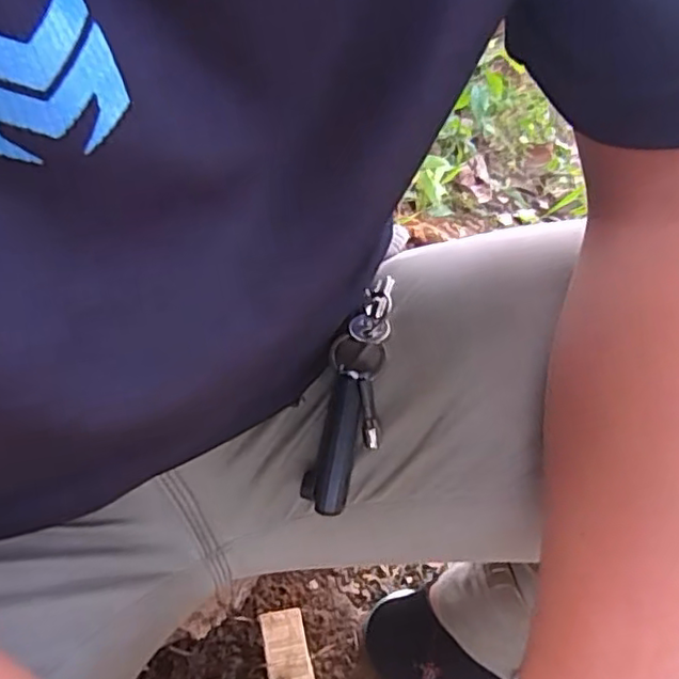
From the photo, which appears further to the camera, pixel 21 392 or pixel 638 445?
pixel 638 445

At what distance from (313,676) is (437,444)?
316mm

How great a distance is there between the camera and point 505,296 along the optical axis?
335 millimetres

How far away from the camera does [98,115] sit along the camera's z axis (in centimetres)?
15.5

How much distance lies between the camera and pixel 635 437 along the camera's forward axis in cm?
23.6

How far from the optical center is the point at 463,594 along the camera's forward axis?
0.473 meters

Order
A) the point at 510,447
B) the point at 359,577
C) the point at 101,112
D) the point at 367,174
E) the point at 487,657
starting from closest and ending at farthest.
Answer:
the point at 101,112, the point at 367,174, the point at 510,447, the point at 487,657, the point at 359,577

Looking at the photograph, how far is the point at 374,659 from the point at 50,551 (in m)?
0.343

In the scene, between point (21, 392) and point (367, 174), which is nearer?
point (21, 392)

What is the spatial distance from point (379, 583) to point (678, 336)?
472mm

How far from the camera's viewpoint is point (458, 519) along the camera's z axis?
1.067 feet

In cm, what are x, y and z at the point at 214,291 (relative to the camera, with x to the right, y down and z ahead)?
(-3.8, -1.5, 20.4)

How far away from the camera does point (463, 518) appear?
324mm

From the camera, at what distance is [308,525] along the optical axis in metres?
0.352

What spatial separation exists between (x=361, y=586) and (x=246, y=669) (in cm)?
12.6

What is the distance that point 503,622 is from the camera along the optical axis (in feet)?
1.443

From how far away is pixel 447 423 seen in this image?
0.329 metres

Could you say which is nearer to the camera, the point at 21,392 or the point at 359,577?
the point at 21,392

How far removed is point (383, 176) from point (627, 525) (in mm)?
147

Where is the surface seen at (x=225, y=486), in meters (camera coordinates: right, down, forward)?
(-0.058, 0.075, 0.343)

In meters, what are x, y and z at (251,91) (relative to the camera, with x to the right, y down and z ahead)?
(-0.024, -0.069, 0.185)

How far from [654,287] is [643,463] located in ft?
0.203

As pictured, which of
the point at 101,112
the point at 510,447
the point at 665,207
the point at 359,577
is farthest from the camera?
the point at 359,577
